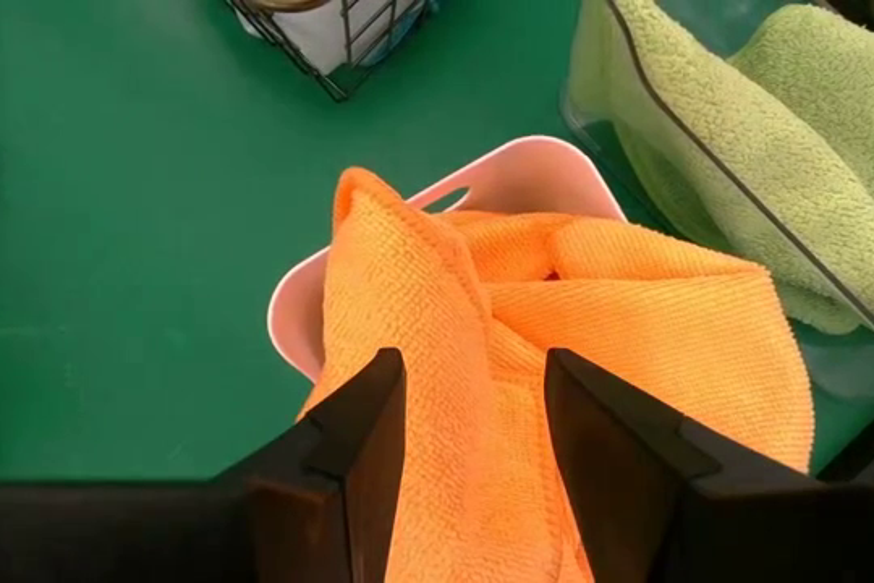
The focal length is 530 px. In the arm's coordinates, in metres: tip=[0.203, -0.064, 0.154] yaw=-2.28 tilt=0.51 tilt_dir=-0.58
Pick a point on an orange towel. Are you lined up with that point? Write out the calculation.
Orange towel: pixel (589, 324)
Where the gripper would land: (474, 379)
Offset right in the image ~ 0.038 m
Offset up in the image ~ 0.018 m
Image right, in the arm's axes = (cos(yaw), sin(yaw)) = (cos(-2.28), sin(-2.28)) = (-0.651, -0.759)
Image up, in the arm's axes = (-sin(yaw), cos(yaw)) = (0.759, -0.651)
Move = offset right * image right + offset up * image up = 0.038 * (-0.651, -0.759) + 0.018 * (0.759, -0.651) = (-0.011, -0.041) m
Goal = tip + move = (0.203, -0.064) + (-0.011, -0.041) = (0.192, -0.105) m
Distance to move = sqrt((-0.011)**2 + (-0.041)**2) = 0.042 m
Lined up (within 0.02 m)? 0.042 >= 0.02, so no
